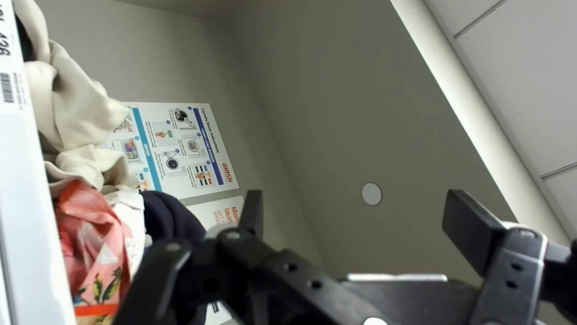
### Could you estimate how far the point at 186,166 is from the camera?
139.3 centimeters

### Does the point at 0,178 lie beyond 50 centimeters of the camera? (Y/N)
N

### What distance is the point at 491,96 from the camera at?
125.3 centimeters

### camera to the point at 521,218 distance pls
99.1 centimeters

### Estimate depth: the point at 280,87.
166.5 centimeters

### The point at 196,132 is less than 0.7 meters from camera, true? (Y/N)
N

